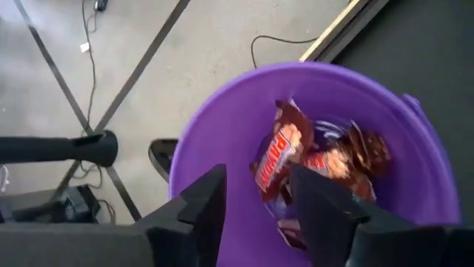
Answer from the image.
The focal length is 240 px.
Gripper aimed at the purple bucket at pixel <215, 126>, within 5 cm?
Yep
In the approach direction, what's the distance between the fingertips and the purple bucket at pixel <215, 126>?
The purple bucket at pixel <215, 126> is 4.6 cm ahead.
